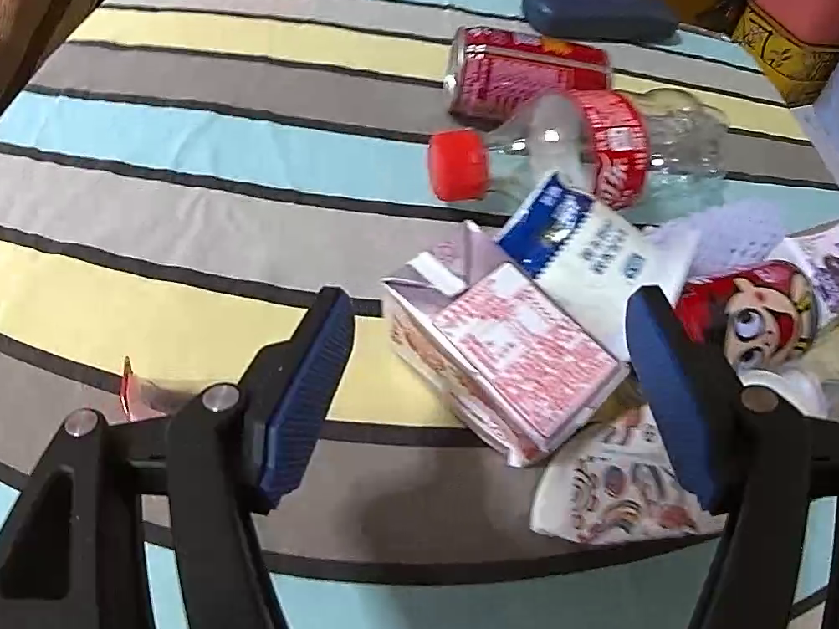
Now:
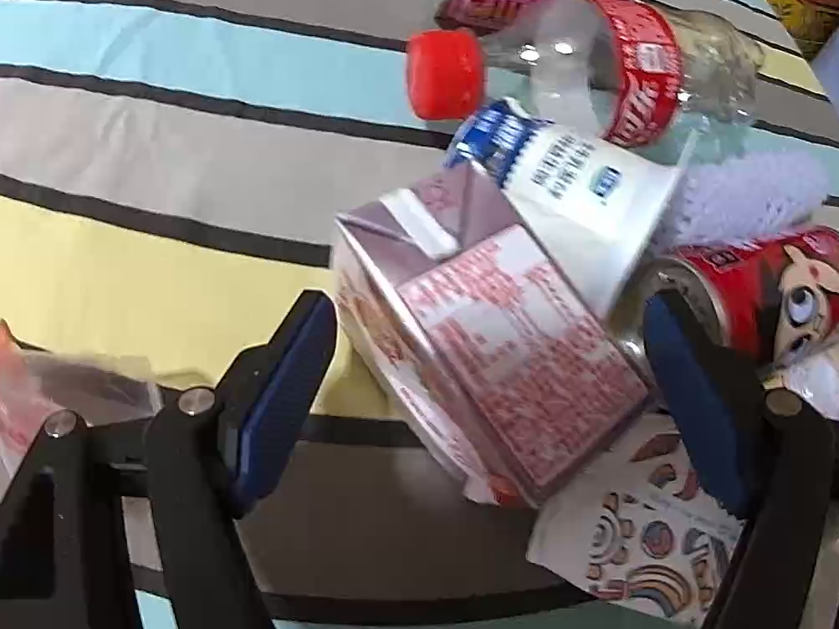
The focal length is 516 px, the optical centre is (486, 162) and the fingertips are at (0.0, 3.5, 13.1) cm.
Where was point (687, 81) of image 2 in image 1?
[658, 151]
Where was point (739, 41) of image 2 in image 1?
[708, 107]
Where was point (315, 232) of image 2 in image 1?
[368, 291]
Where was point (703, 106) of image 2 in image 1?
[679, 168]
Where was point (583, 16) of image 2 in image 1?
[565, 109]
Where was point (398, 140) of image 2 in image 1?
[427, 217]
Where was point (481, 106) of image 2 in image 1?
[488, 189]
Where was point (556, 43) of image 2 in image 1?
[545, 133]
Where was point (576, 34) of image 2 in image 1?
[561, 124]
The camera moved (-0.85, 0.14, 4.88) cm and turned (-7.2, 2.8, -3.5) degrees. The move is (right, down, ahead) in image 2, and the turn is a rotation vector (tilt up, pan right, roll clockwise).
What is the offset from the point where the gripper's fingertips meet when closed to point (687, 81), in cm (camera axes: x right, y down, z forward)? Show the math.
Same point in image 1: (658, 151)
Lens distortion: too large to triangulate
Depth by eye ~ 18.3 cm
Right of the camera ~ 7.6 cm
Down from the camera ~ -3.1 cm
Offset = (right, down, depth) - fingertips = (7.6, -3.1, 18.3) - (0.0, 3.5, 13.1) = (7.6, -6.6, 5.2) cm
Between the fingers? no
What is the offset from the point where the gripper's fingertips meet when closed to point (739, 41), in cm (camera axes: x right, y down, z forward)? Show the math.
Same point in image 1: (708, 107)
Lens distortion: too large to triangulate
Depth by eye ~ 20.5 cm
Right of the camera ~ 11.3 cm
Down from the camera ~ -5.4 cm
Offset = (right, down, depth) - fingertips = (11.3, -5.4, 20.5) - (0.0, 3.5, 13.1) = (11.3, -8.9, 7.4) cm
Between the fingers? no
